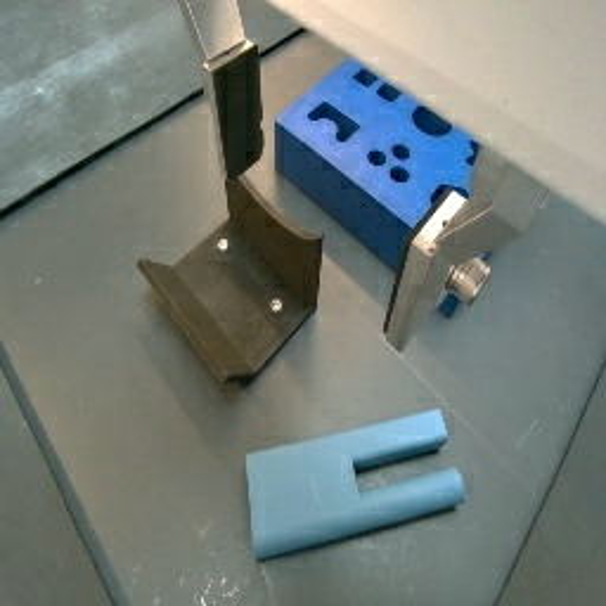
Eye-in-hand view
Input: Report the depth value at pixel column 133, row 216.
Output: Depth: 15.4in.
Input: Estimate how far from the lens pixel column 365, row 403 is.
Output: Its depth is about 12.0in.
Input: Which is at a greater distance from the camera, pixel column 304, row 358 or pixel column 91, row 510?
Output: Pixel column 304, row 358 is deeper.
